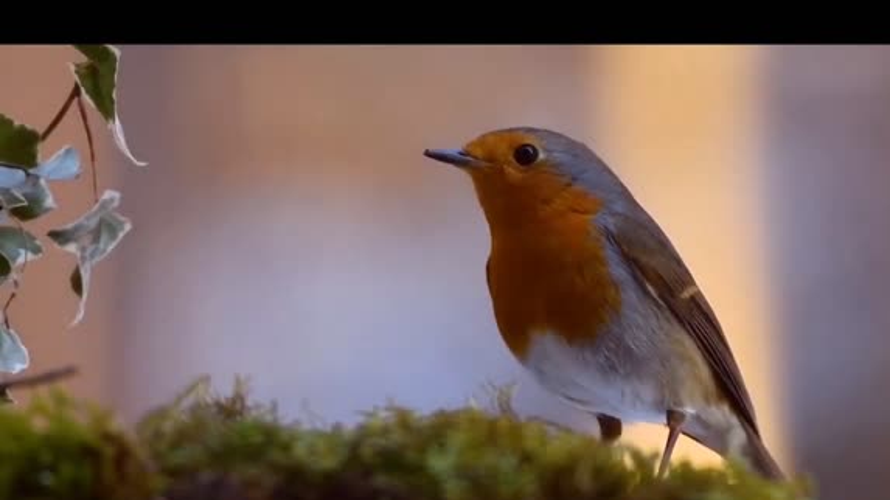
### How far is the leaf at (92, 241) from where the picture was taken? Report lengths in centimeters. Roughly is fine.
Roughly 41 centimeters from the viewpoint.

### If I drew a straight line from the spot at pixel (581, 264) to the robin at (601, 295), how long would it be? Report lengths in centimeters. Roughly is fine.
Estimated: 1 centimeter.

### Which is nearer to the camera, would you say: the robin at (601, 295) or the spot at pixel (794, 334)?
The robin at (601, 295) is nearer the lens.

